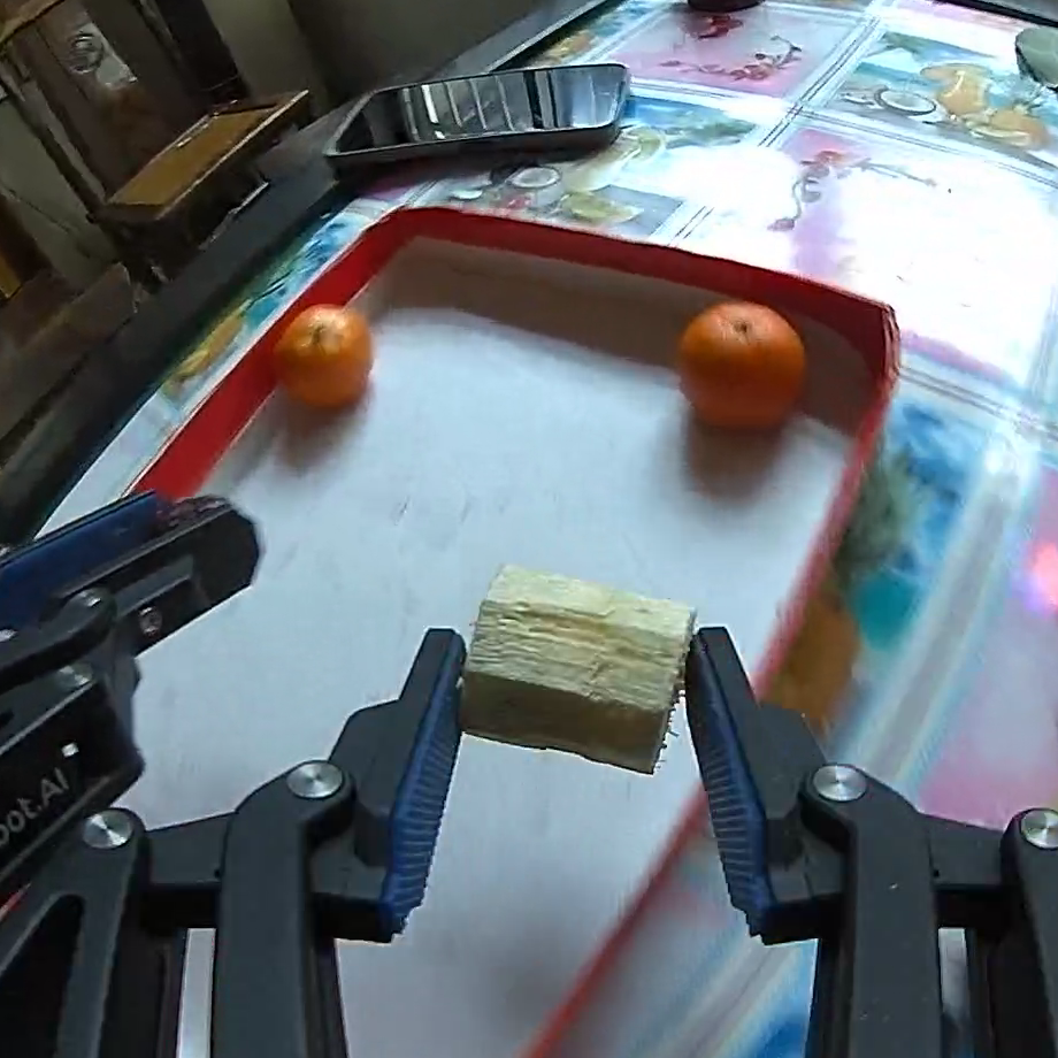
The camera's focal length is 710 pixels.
> Plotting raw top-origin pixel (x, y) centers on a standard y-up chart, which point sits nearer the chart's bottom, the black phone or the pale yellow ribbed fruit chunk?
A: the pale yellow ribbed fruit chunk
B: the black phone
B: the black phone
> Suppose a leash fixed at the camera lets a toy go as far as the black phone at most. Could the toy get to the pale yellow ribbed fruit chunk?
A: yes
B: no
A: yes
> Comparing closeness to the camera, which of these claims is accurate: the black phone is nearer or the pale yellow ribbed fruit chunk is nearer?
A: the pale yellow ribbed fruit chunk is nearer
B: the black phone is nearer
A: the pale yellow ribbed fruit chunk is nearer
